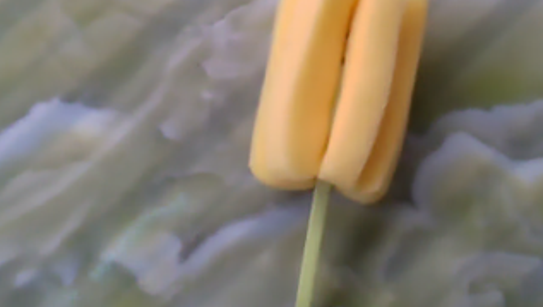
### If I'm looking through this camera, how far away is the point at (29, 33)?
Approximately 11.0 inches

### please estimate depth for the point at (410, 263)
Approximately 11.0 inches

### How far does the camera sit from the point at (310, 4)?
Approximately 9.4 inches

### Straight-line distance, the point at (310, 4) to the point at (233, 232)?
Approximately 3.5 inches

